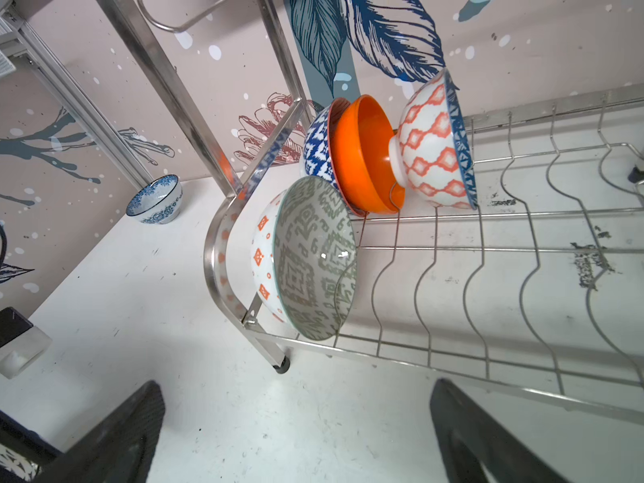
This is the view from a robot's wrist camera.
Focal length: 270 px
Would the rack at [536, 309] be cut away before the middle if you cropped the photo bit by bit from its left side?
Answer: No
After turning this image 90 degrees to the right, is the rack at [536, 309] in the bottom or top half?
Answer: Bottom
